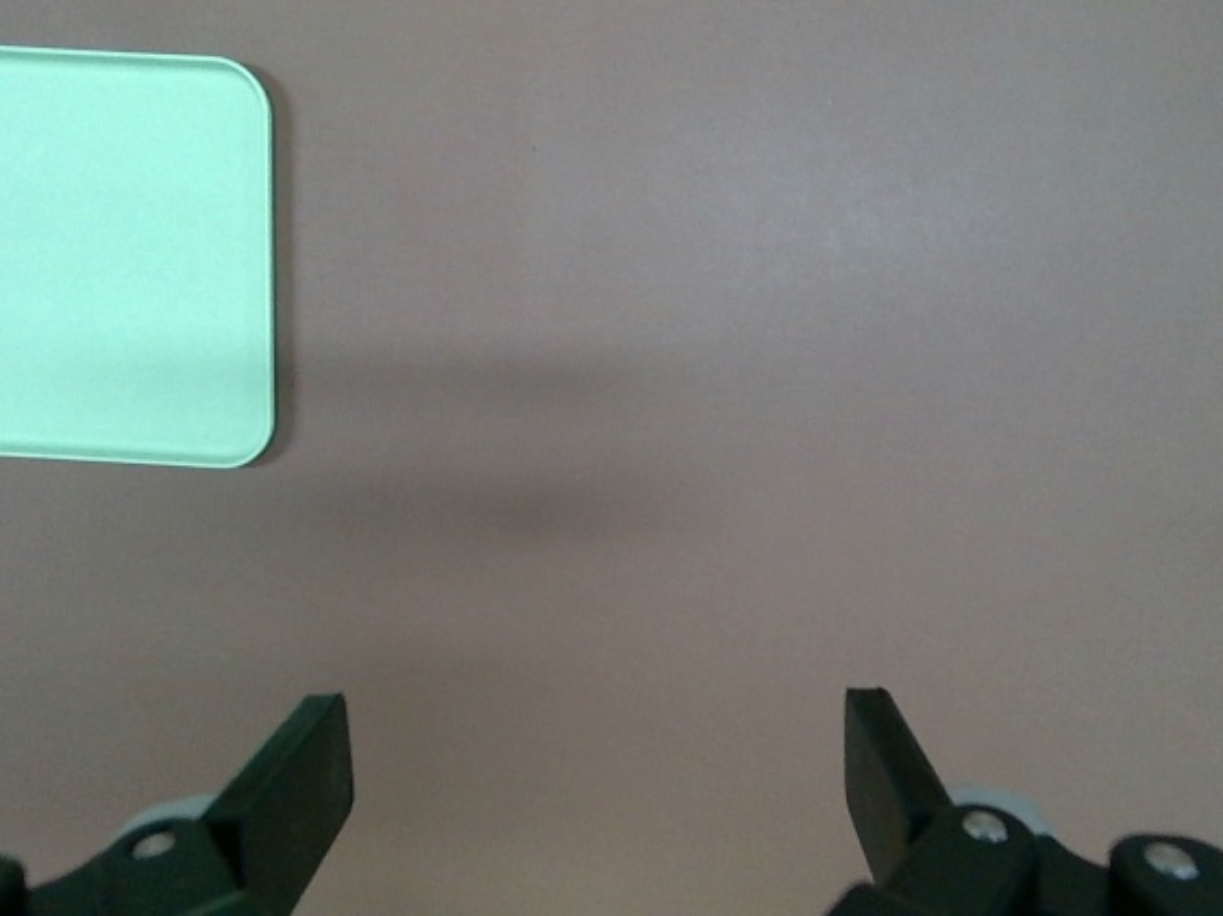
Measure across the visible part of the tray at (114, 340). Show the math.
Real size ≈ 26.7 cm
Edges: (113, 53), (113, 460)
Apparent size = 460 − 53 = 407 px
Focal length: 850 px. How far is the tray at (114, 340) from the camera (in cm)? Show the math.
Depth = focal length × real size ÷ apparent size = 850 × 26.7 ÷ 407 = 55.8 cm
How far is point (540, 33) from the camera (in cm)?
52.8
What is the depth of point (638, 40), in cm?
52.7
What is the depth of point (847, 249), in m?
0.541
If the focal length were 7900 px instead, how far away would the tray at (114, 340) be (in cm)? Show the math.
Depth = focal length × real size ÷ apparent size = 7900 × 26.7 ÷ 407 = 518.3 cm
